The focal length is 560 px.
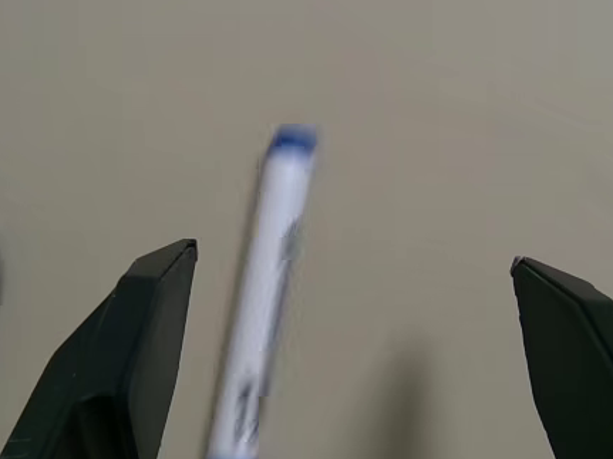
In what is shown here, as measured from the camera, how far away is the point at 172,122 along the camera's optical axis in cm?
19.1

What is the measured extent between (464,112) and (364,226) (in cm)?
4.7

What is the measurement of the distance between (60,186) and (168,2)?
0.075 m

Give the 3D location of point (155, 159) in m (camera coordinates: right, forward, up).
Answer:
(-0.051, 0.189, 0.023)

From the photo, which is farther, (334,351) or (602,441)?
(334,351)

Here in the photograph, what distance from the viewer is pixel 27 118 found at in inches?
7.91

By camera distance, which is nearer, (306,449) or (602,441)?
(602,441)

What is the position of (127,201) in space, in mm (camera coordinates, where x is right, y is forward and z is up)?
(-60, 188, 9)

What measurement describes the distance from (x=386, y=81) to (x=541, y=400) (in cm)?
11.0

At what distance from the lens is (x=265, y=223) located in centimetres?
17.4

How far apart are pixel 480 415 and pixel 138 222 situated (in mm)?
122

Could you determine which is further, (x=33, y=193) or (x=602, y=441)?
(x=33, y=193)

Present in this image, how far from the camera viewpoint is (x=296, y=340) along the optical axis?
0.560 ft

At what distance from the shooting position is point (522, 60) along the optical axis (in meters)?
0.175

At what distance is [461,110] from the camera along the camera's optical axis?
0.574ft

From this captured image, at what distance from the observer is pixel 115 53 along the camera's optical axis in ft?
0.655

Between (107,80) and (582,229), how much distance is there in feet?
0.535

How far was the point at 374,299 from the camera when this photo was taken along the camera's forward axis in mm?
169

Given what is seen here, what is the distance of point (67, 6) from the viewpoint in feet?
0.678

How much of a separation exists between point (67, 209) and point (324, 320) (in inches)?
3.79

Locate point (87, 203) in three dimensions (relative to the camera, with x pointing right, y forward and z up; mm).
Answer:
(-75, 191, 9)
